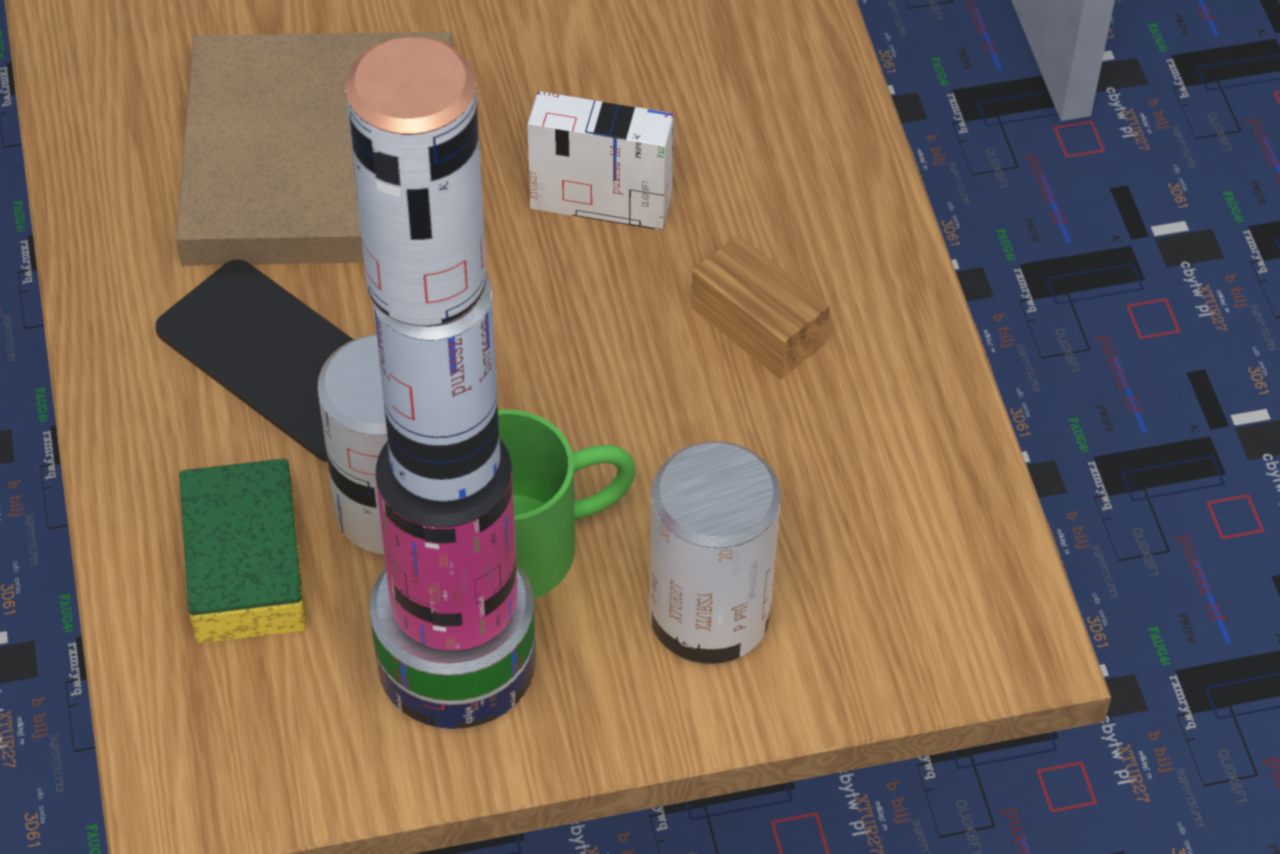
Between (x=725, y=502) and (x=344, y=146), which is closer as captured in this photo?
(x=725, y=502)

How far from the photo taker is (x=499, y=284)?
1673mm

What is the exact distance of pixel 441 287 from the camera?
121.6 cm

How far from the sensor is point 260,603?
1.500 metres

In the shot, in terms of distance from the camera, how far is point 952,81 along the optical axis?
2994mm

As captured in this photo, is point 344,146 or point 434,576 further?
point 344,146

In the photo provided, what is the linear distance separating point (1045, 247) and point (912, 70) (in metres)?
0.271

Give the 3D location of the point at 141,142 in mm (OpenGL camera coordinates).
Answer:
(-307, 175, -1736)

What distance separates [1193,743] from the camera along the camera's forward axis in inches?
99.43

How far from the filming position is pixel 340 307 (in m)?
1.661

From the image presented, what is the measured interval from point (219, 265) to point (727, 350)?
12.10 inches

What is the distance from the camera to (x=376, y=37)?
1.754 m

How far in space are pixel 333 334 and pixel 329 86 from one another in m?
0.180

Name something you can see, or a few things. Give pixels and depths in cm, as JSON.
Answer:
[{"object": "box", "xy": [600, 160], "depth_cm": 165.8}, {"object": "phone", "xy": [257, 346], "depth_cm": 163.3}]

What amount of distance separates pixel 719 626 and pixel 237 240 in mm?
393

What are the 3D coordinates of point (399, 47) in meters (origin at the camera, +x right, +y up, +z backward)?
(-0.098, 0.155, -1.156)

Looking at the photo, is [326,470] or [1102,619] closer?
[326,470]

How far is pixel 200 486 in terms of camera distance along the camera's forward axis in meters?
1.543
